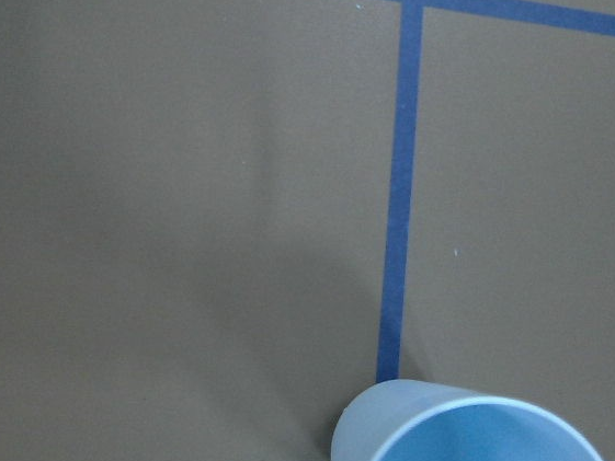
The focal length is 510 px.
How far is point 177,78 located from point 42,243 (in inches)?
3.28

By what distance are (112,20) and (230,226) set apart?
0.306 feet

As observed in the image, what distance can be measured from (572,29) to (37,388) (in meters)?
0.277

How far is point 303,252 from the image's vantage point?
0.213 metres

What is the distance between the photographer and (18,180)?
0.193 m

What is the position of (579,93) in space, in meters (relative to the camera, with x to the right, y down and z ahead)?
(0.126, -0.064, 0.237)

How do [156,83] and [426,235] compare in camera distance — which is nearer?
[156,83]

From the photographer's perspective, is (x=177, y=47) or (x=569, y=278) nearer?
(x=177, y=47)

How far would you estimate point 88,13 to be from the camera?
19.8cm

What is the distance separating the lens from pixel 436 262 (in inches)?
8.80

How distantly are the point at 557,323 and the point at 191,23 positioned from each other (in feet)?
0.679

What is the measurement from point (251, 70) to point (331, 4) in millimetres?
45

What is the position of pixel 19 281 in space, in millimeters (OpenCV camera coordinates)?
(-110, 20, 193)

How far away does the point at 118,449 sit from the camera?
7.82 inches

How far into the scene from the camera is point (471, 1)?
22.8 centimetres

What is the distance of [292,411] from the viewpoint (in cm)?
21.1

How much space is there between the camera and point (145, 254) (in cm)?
20.1

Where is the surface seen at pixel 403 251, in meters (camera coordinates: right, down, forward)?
(0.042, 0.009, 0.221)

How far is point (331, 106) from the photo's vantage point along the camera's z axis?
21.6 cm

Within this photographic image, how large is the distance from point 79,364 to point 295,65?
148 mm
